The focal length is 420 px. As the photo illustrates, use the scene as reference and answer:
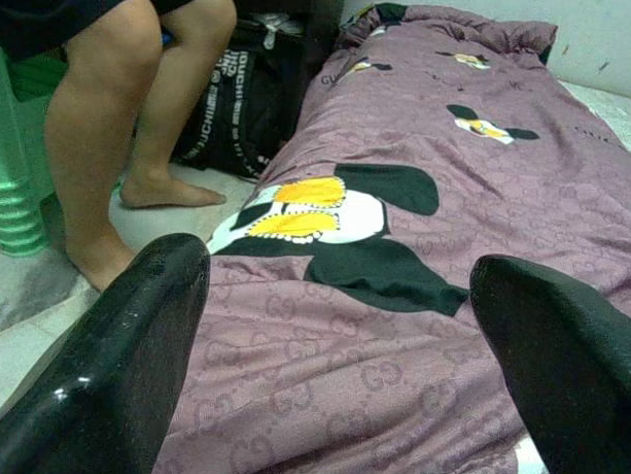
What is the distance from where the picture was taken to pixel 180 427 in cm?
17.2

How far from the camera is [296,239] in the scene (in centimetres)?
28.8

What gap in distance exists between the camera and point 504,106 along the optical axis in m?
0.750

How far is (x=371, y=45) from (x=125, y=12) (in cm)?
62.2

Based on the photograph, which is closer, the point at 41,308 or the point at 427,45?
the point at 41,308

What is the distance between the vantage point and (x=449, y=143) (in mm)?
488

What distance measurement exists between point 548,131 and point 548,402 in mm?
704

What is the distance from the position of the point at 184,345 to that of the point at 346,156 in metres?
0.396

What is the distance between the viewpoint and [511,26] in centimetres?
116.7

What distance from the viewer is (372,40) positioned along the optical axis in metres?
1.077

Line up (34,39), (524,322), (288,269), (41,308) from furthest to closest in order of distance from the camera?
(41,308) → (34,39) → (288,269) → (524,322)

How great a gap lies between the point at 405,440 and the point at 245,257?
14.8cm

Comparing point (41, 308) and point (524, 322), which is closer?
point (524, 322)

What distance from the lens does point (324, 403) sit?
180 mm

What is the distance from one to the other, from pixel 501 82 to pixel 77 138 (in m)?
0.820

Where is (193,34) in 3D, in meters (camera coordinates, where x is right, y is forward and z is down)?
(-0.240, 0.822, -0.397)

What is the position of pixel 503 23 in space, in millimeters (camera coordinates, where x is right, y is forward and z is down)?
(534, 1185, -606)

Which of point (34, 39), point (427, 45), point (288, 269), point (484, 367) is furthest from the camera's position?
point (427, 45)

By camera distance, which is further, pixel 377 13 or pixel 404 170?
pixel 377 13

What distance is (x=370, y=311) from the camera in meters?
0.237

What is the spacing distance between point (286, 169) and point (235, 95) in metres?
0.732

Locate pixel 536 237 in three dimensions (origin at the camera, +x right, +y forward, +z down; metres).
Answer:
(0.196, 0.370, 0.000)

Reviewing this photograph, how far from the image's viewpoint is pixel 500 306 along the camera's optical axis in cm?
9.0
